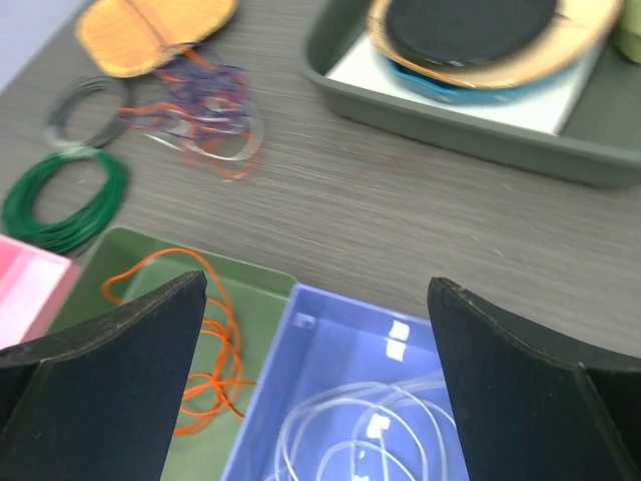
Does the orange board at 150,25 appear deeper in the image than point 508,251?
Yes
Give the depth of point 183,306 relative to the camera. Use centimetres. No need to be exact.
Its depth is about 13cm.
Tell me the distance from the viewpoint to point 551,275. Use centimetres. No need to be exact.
Approximately 30cm.
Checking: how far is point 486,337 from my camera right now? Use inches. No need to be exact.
Approximately 4in.
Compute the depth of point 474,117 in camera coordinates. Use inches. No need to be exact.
Around 12in.
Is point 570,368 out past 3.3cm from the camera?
Yes
